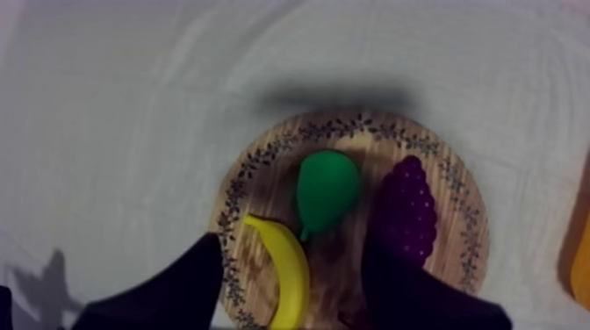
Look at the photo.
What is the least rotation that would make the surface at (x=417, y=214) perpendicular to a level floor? approx. 75°
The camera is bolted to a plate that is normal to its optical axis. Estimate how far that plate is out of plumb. approx. 79°
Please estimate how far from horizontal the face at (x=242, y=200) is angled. approx. 7°
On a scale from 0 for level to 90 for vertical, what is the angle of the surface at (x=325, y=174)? approx. 5°
